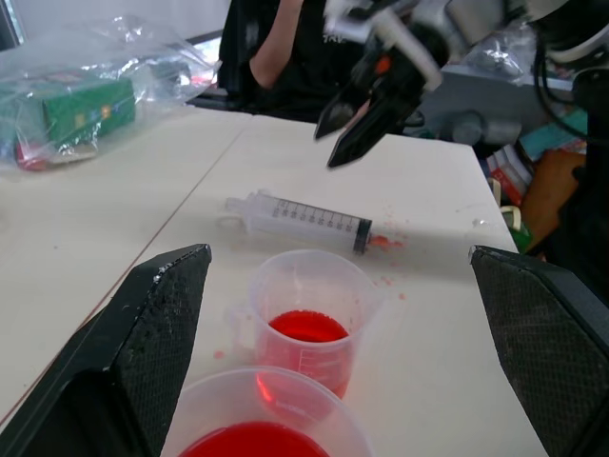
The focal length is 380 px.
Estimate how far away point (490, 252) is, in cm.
9.4
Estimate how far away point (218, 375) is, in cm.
17.4
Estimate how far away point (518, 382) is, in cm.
7.8
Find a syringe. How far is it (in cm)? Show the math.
Pixel: (265, 213)
Opposite edges: (294, 237), (301, 204)
Apparent size = √((301 - 294)² + (237 - 204)²) = 34 px
True size ≈ 3.6 cm
Distance from the camera = focal length · true size / apparent size = 380 · 3.6 / 34 = 40.2 cm
